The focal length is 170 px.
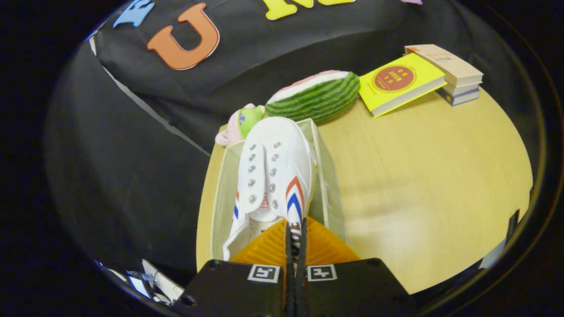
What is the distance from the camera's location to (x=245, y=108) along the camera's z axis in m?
0.52

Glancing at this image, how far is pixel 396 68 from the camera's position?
0.36m

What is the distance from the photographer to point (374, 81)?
41.3 cm

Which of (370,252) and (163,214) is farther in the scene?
(163,214)

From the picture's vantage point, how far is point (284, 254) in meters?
0.09

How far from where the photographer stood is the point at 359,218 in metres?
0.30

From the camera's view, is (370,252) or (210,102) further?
(210,102)

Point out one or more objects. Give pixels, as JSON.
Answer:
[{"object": "translucent storage box", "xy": [322, 170]}, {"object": "white canvas shoe", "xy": [272, 170]}]

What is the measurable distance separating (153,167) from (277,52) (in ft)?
2.74

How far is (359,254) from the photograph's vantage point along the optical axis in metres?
0.25

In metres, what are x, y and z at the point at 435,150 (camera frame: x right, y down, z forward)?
(0.371, -0.017, 0.280)

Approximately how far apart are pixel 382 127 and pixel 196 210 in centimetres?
99.1

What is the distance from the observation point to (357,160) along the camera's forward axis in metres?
0.37

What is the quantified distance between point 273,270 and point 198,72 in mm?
787

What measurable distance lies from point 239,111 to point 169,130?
1.977 ft

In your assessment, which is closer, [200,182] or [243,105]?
[243,105]

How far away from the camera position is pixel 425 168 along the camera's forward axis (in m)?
0.28

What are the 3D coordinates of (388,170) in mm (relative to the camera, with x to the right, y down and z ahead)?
(238, 34, 322)
